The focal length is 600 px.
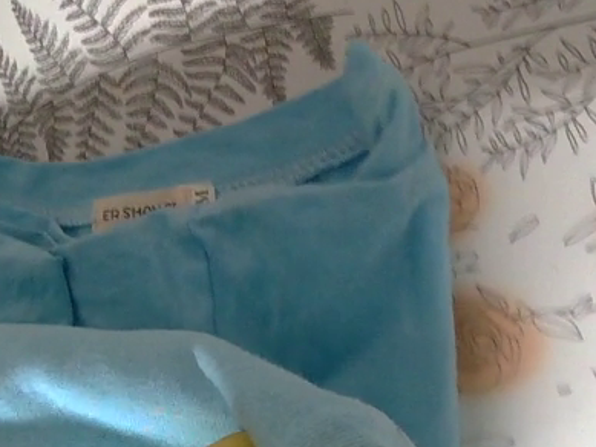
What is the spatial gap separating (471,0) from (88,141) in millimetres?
132

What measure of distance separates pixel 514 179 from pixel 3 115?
0.182 m

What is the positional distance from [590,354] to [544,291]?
19mm

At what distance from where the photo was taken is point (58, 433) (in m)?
0.119

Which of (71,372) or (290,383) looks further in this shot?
(71,372)

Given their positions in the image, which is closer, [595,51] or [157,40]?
[595,51]

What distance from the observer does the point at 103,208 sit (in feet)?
0.660

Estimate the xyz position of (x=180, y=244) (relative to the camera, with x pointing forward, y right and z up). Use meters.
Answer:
(0.184, -0.037, -0.006)

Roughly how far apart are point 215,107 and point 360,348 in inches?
3.39

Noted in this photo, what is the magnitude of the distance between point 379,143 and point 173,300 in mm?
79

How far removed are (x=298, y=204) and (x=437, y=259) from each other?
1.60 inches

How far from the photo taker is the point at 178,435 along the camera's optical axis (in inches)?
4.15

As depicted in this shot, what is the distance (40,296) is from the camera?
19.8 centimetres

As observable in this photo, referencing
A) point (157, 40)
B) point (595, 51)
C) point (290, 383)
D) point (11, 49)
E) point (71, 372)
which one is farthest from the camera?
point (11, 49)

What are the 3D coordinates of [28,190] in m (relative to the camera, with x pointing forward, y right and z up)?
(0.214, -0.099, 0.012)

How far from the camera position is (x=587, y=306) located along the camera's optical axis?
156 mm

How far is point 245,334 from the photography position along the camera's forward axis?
17.7cm

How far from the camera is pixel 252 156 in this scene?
0.183 m

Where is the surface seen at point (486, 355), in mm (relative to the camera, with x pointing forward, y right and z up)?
(165, 51, -36)

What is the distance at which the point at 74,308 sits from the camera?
0.199 metres

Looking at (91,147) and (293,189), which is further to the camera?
(91,147)

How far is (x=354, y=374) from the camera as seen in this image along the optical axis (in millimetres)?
167

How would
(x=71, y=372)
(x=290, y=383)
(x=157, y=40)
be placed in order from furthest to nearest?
(x=157, y=40) > (x=71, y=372) > (x=290, y=383)
